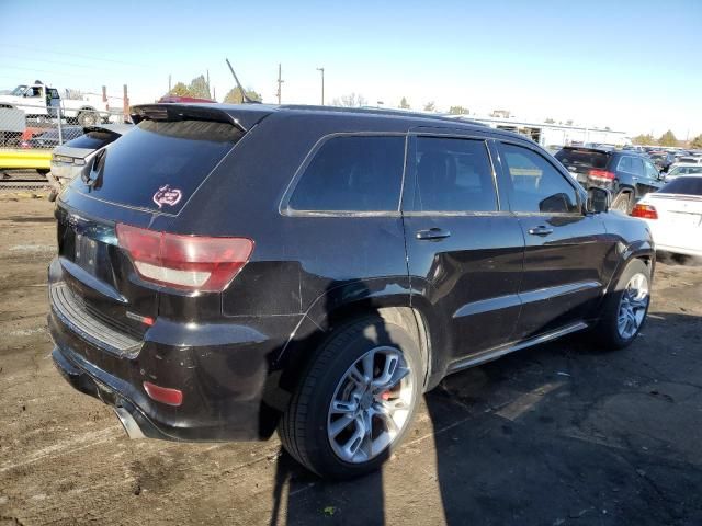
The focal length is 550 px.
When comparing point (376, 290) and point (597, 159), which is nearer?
point (376, 290)

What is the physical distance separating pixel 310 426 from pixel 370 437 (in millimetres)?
481

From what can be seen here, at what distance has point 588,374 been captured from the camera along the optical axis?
14.5 feet

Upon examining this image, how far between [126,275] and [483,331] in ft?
7.07

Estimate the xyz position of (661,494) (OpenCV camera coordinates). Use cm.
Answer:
(163, 122, 289)

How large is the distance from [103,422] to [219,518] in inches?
45.6

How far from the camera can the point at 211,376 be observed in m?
2.34

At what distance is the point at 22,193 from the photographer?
12.4 m

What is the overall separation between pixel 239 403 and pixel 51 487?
1.07 metres

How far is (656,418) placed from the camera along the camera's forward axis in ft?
12.3

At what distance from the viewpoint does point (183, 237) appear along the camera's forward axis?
7.46 feet

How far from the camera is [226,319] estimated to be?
7.66 feet

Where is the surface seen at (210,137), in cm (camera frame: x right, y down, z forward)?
(-68, -61, 267)

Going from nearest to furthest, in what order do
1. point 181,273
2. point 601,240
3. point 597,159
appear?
point 181,273 → point 601,240 → point 597,159

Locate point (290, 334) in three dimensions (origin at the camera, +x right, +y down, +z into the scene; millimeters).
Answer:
(-273, 322, 2473)

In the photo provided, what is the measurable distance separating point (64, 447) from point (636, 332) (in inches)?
187

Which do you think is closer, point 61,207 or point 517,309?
point 61,207

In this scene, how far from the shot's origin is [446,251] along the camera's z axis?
10.2ft

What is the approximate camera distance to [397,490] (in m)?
2.81

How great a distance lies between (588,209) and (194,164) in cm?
320

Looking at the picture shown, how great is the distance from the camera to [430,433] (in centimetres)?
336

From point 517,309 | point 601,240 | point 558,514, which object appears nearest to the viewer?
point 558,514

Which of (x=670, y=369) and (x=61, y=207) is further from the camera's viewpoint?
(x=670, y=369)
